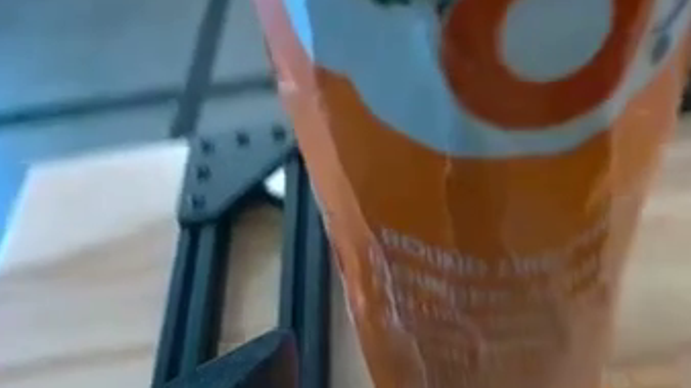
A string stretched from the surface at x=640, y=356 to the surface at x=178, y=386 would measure 24.3 cm.
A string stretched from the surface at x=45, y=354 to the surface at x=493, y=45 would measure 34.3 cm.
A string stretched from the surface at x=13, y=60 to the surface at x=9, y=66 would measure 2.4 cm.
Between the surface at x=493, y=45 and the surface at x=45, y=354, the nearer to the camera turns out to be the surface at x=493, y=45.
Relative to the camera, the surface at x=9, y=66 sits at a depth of 214.9 cm.
